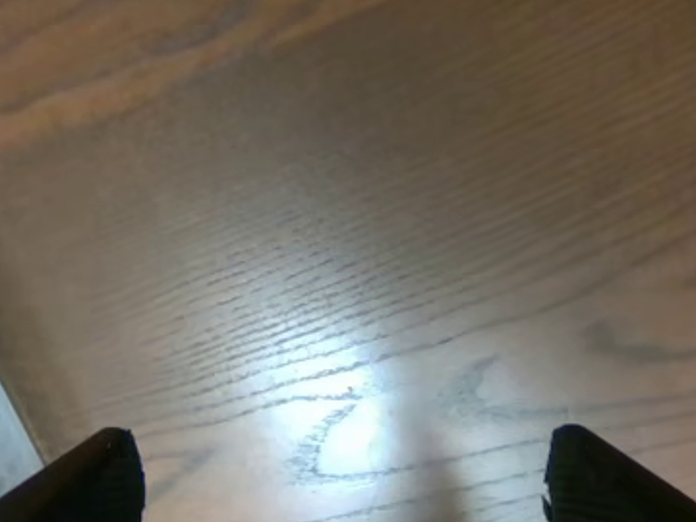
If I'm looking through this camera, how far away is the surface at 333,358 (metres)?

It's roughly 0.324 m from the lens.

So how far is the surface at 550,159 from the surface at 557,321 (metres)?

0.082 m or so.

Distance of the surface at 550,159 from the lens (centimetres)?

Close to 28.7 cm.

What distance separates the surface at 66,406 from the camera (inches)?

Roughly 13.3 in from the viewpoint.

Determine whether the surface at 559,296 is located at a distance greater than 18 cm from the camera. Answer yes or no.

Yes.

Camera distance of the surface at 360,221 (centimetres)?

It's roughly 29.9 cm from the lens.

